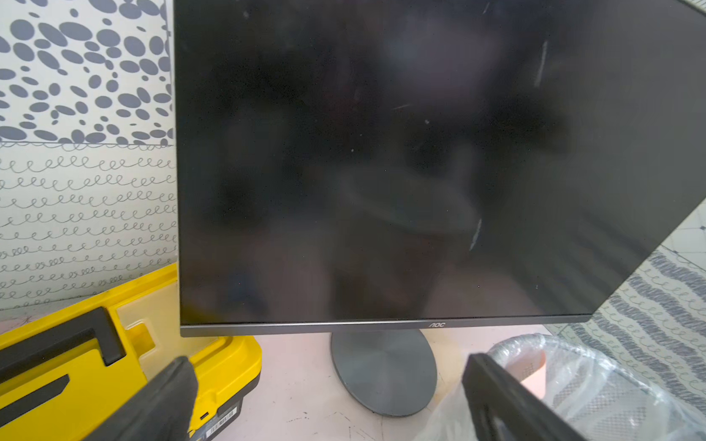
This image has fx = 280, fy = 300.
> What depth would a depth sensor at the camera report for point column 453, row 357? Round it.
approx. 0.57 m
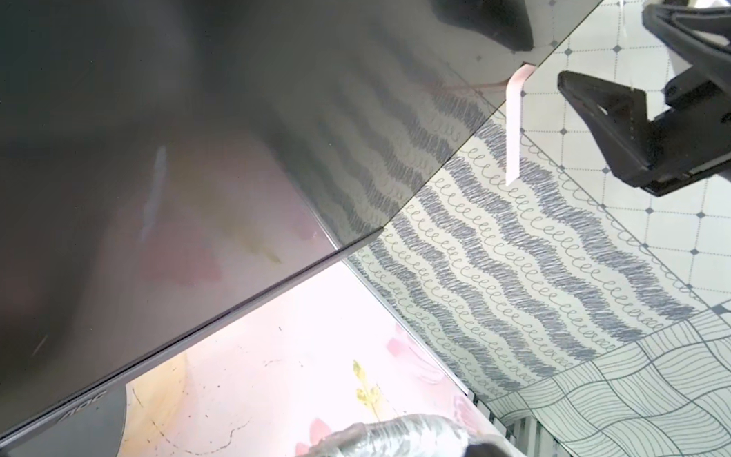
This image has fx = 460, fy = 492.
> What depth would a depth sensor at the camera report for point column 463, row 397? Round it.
approx. 0.68 m
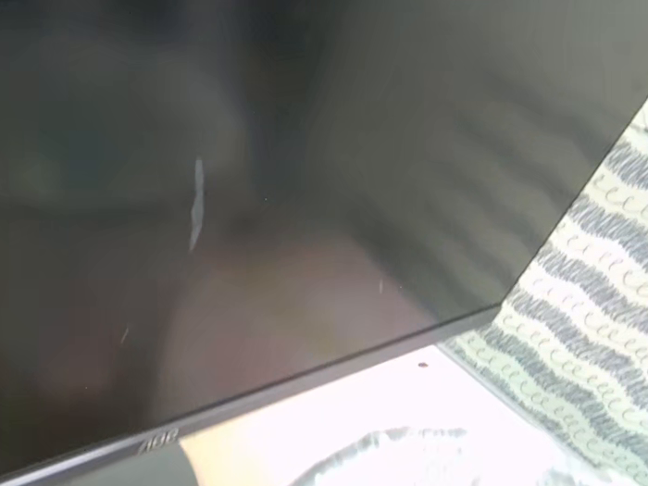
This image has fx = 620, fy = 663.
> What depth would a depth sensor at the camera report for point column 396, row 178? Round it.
approx. 0.30 m
